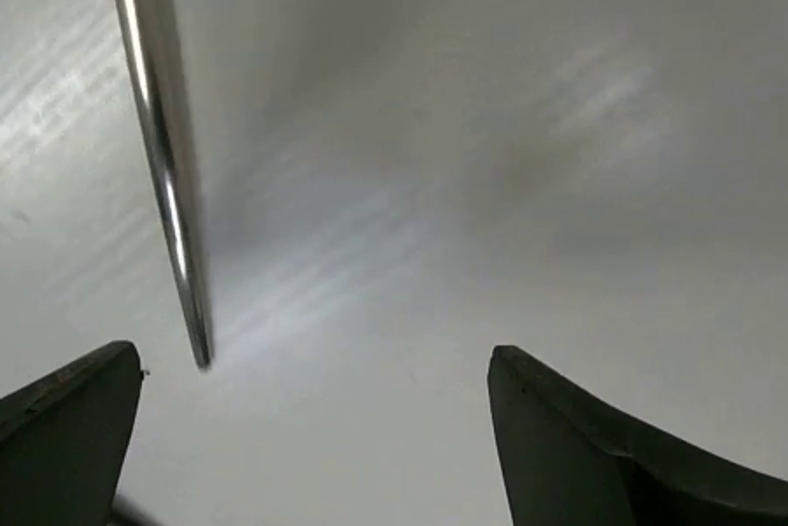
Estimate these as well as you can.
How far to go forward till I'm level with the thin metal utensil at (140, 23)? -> 0.052 meters.
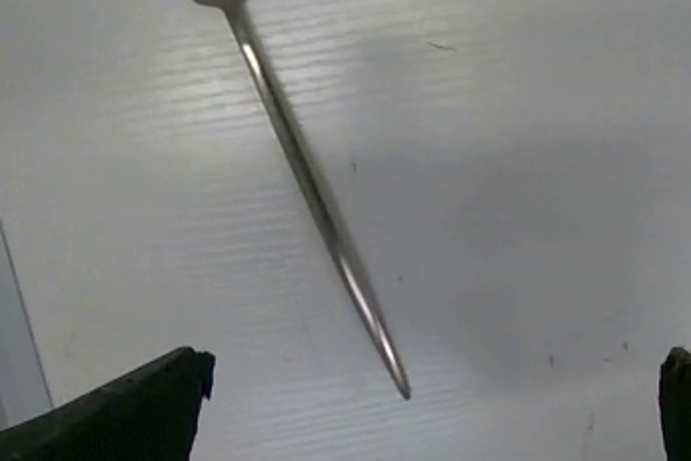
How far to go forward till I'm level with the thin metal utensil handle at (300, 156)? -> 0.140 meters.
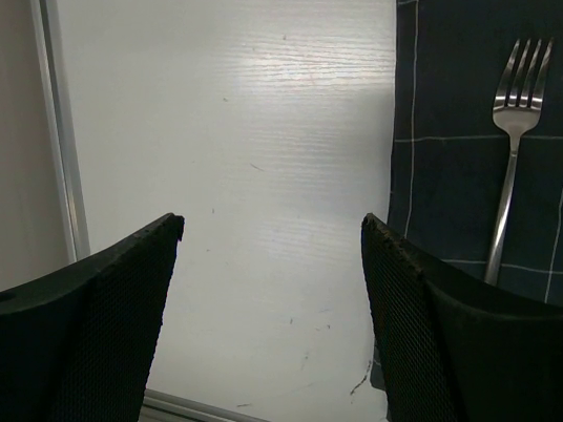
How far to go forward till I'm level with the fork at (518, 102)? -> 0.113 meters.
